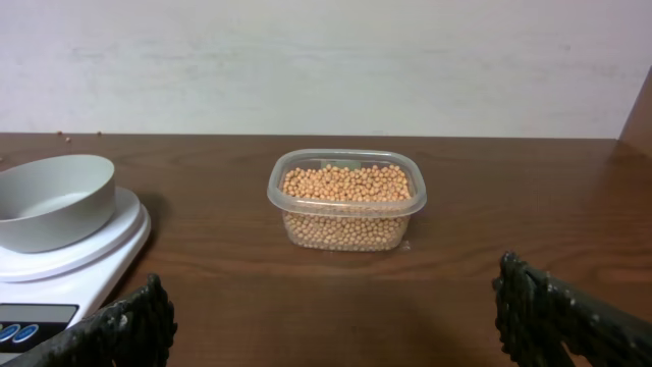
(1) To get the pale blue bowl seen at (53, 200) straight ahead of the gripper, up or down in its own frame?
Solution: Go down.
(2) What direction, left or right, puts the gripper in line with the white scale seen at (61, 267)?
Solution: For the white scale seen at (61, 267), it's left.
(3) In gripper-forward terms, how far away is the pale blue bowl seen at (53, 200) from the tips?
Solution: Roughly 24.2 cm.
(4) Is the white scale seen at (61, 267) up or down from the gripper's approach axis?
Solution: Go down.
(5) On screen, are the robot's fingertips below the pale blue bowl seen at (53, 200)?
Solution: Yes.
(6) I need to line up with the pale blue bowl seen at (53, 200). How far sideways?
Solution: From here, 29.5 cm left.
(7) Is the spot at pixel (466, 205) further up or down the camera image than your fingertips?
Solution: In the camera image, the spot at pixel (466, 205) appears further up.
